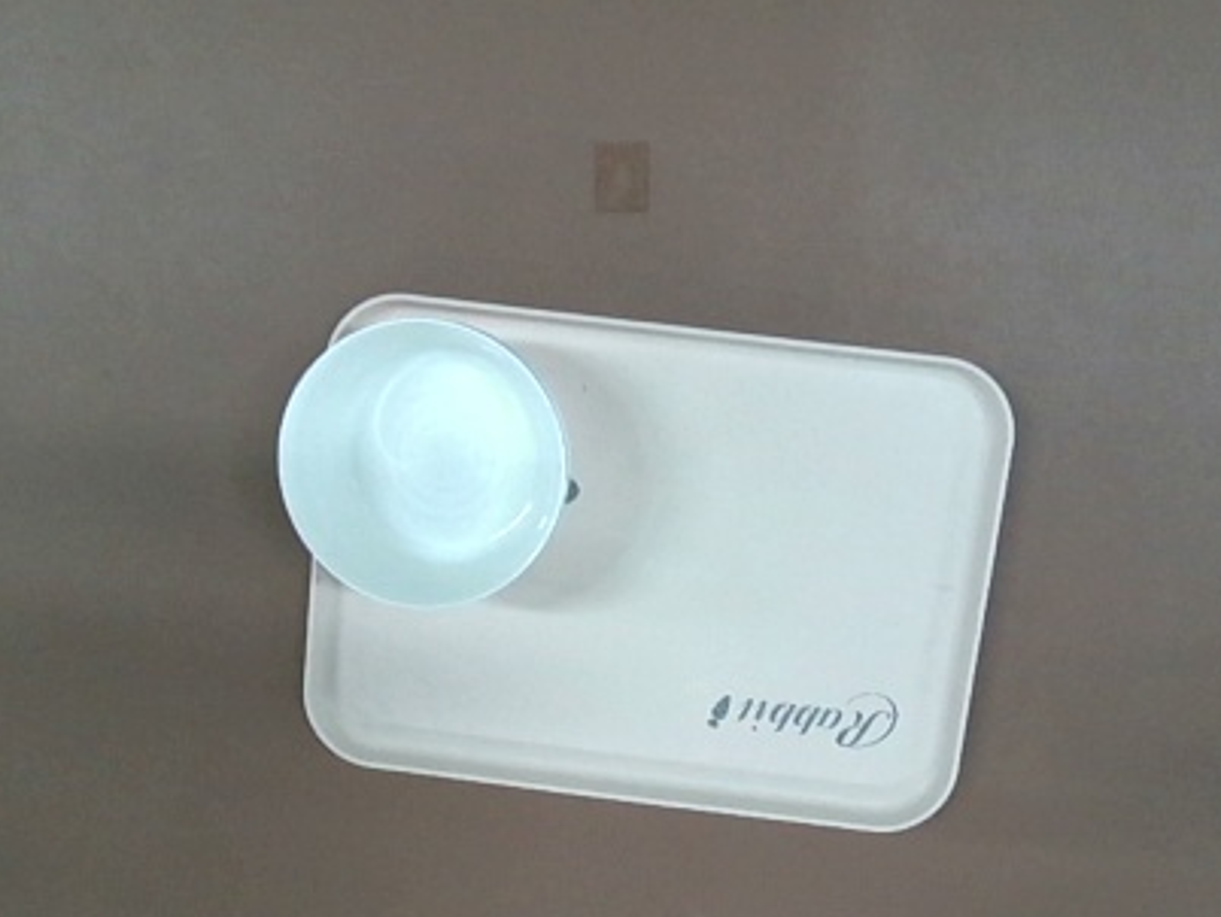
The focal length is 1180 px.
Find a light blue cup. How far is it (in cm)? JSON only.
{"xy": [426, 469], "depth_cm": 52.1}
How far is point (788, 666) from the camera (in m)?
0.546
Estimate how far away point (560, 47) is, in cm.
50.8
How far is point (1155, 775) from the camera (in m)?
0.547
